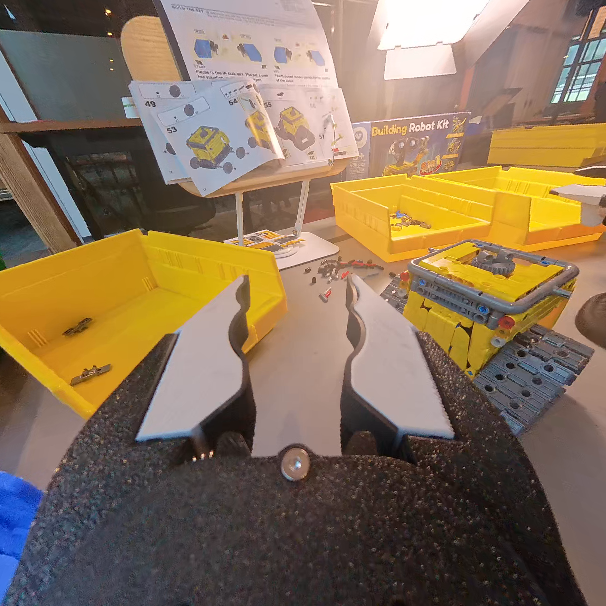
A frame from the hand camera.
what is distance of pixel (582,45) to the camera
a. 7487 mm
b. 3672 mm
b
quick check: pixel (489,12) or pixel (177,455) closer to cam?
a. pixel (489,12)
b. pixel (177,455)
b
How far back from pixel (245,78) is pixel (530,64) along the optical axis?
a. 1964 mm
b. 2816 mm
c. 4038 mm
a
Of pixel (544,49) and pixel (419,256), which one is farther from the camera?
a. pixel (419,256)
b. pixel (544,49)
b
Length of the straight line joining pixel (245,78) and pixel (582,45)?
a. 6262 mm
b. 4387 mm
a
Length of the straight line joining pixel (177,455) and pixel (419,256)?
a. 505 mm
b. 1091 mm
a
